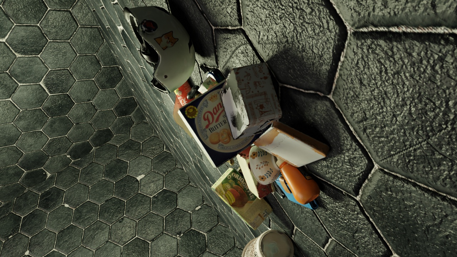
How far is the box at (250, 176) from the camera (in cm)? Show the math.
Edges: (241, 152), (265, 196)
Real span ≈ 16.5 cm
Apparent span = sqrt((265 - 241)^2 + (196 - 152)^2) = 50 px
Focal length ≈ 330 px
Depth = focal length * real span / apparent span = 330 * 16.5 / 50 = 108.9 cm
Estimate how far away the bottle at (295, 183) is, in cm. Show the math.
Edges: (275, 162), (317, 197)
Real span ≈ 14.0 cm
Apparent span = sqrt((317 - 275)^2 + (197 - 162)^2) = 55 px
Depth = focal length * real span / apparent span = 330 * 14.0 / 55 = 84.0 cm
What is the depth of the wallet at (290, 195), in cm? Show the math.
Edges: (275, 180), (315, 209)
Real span ≈ 14.0 cm
Apparent span = sqrt((315 - 275)^2 + (209 - 180)^2) = 49 px
Depth = focal length * real span / apparent span = 330 * 14.0 / 49 = 94.3 cm
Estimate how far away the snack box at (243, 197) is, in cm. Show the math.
Edges: (220, 176), (264, 220)
Real span ≈ 24.2 cm
Apparent span = sqrt((264 - 220)^2 + (220 - 176)^2) = 62 px
Depth = focal length * real span / apparent span = 330 * 24.2 / 62 = 128.8 cm
